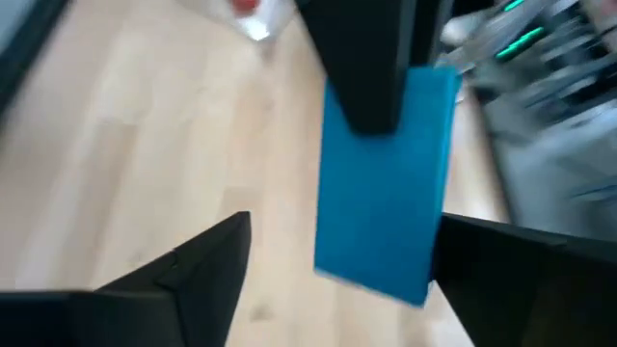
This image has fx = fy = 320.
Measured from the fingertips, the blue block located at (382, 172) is 3 centimetres away.
